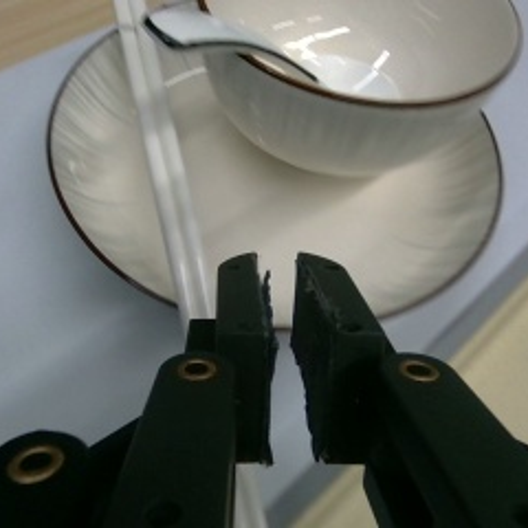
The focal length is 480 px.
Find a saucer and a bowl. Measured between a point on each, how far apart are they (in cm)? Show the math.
Saucer: pixel (401, 225), depth ≈ 20.0 cm
Bowl: pixel (412, 60), depth ≈ 20.4 cm
Difference across the image ≈ 7.2 cm
Depth difference = 20.4 - 20.0 = 0.4 cm
Straight-line distance = sqrt(difference across the image^2 + depth difference^2) = sqrt(7.2^2 + 0.4^2) = 7.2 cm
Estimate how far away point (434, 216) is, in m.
0.199
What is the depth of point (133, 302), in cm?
18.7
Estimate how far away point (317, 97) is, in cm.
14.2
